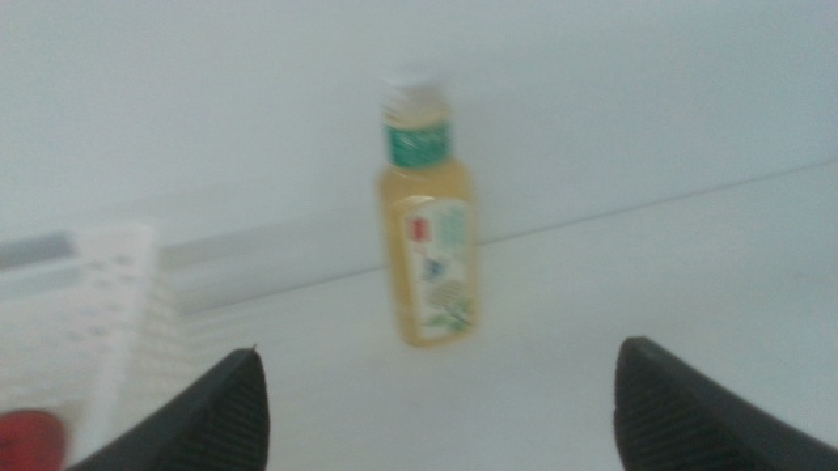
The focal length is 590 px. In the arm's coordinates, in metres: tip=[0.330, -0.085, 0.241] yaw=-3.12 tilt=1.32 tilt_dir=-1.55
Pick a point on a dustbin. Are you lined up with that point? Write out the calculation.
Dustbin: at (97, 295)
Going straight down, the gripper lands: below the picture
Error right in the picture ≈ -0.215 m
Error up in the picture ≈ 0.210 m
Picture right, in the arm's axes = (cos(yaw), sin(yaw)) = (cos(-3.12), sin(-3.12)) = (-1.000, -0.022)
Picture up, in the arm's axes = (-sin(yaw), cos(yaw)) = (0.022, -1.000)
Move = error right * picture right + error up * picture up = -0.215 * (-1.000, -0.022) + 0.210 * (0.022, -1.000) = (0.220, -0.205) m
Goal = tip + move = (0.330, -0.085) + (0.220, -0.205) = (0.550, -0.290) m
Distance to move = sqrt(0.220^2 + (-0.205)^2) = 0.301 m
Lined up (within 0.02 m)? 0.301 >= 0.02, so no
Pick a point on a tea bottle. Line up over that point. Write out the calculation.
Tea bottle: at (428, 224)
Going straight down, the gripper lands: below the picture
Error right in the picture ≈ -0.002 m
Error up in the picture ≈ 0.237 m
Picture right, in the arm's axes = (cos(yaw), sin(yaw)) = (cos(-3.12), sin(-3.12)) = (-1.000, -0.022)
Picture up, in the arm's axes = (-sin(yaw), cos(yaw)) = (0.022, -1.000)
Move = error right * picture right + error up * picture up = -0.002 * (-1.000, -0.022) + 0.237 * (0.022, -1.000) = (0.007, -0.237) m
Goal = tip + move = (0.330, -0.085) + (0.007, -0.237) = (0.337, -0.322) m
Distance to move = sqrt(0.007^2 + (-0.237)^2) = 0.237 m
Lined up before the move (within 0.02 m)? 0.237 >= 0.02, so no
